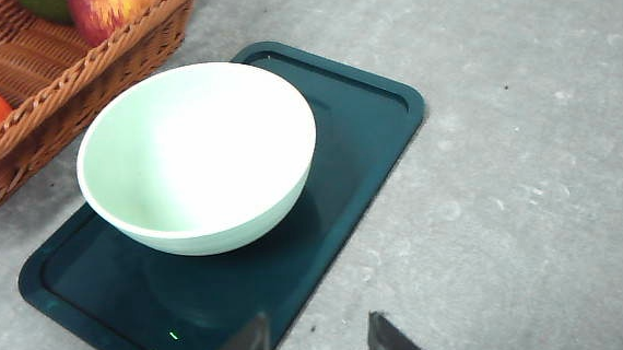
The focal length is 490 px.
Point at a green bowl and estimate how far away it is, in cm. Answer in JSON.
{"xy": [194, 163], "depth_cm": 33.3}
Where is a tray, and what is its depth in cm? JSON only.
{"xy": [157, 311], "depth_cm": 28.6}
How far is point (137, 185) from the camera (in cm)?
31.2
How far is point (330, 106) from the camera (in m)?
0.373
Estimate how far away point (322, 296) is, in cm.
29.0
